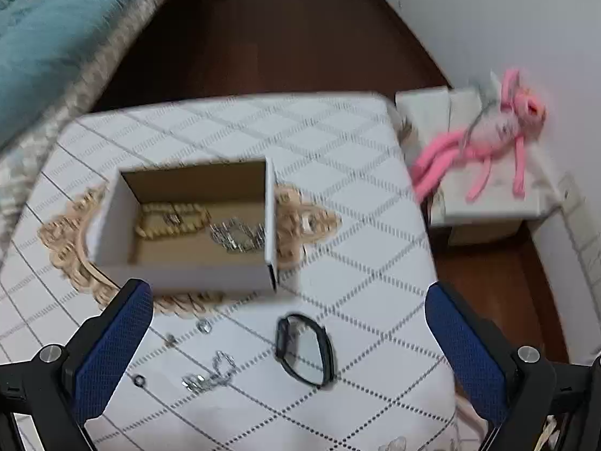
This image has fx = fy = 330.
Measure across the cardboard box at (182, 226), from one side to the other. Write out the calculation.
Real size ≈ 13.8 cm
Opposite edges: (179, 164), (186, 295)
Apparent size = √((186 - 179)² + (295 - 164)²) = 131 px
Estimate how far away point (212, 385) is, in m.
0.268
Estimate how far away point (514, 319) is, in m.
0.663
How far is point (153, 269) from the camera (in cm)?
27.6
